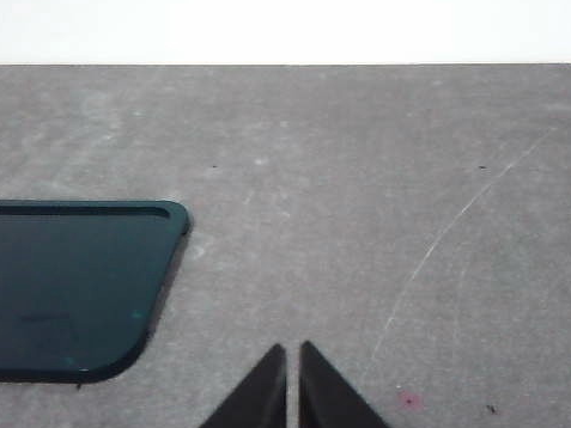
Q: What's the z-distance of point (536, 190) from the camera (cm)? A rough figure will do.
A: Roughly 41 centimeters.
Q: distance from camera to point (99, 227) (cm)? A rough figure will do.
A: Roughly 37 centimeters from the viewpoint.
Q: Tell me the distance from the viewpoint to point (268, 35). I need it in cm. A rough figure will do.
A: Close to 66 centimeters.
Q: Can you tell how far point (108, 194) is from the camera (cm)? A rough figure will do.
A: I'd say 42 centimeters.
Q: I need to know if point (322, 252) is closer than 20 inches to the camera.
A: yes
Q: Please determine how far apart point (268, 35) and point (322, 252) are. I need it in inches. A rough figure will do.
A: About 16 inches.
